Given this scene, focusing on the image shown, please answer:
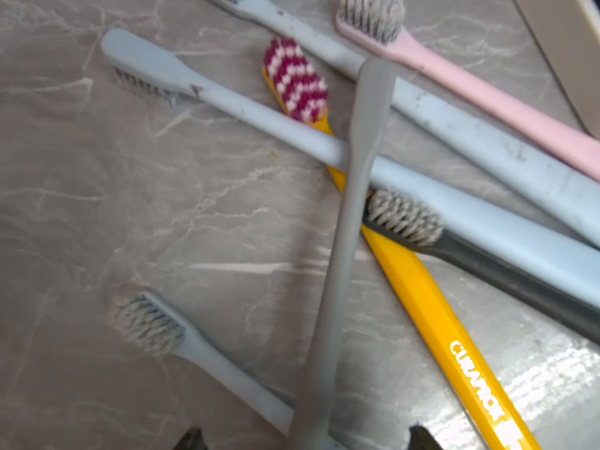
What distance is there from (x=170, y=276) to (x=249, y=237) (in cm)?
2.8

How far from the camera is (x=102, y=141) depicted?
12.3 centimetres

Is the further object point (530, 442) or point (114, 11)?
point (114, 11)

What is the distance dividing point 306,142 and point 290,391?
0.072 m

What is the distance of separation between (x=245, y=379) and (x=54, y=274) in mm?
69

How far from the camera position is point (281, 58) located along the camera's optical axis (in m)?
0.107

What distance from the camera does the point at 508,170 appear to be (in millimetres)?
109

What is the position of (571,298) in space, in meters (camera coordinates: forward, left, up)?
(0.106, -0.080, -0.020)

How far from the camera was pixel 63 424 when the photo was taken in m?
0.117

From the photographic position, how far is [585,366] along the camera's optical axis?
0.363 ft

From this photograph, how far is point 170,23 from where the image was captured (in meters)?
0.124

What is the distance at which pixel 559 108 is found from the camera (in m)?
0.116

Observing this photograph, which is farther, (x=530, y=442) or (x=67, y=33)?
(x=67, y=33)

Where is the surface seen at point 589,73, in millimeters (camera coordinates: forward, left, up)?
(105, -83, 40)

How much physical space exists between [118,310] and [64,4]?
9.6cm

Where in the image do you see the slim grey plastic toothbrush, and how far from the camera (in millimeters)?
(354, 190), 100 millimeters

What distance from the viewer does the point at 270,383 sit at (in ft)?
0.376
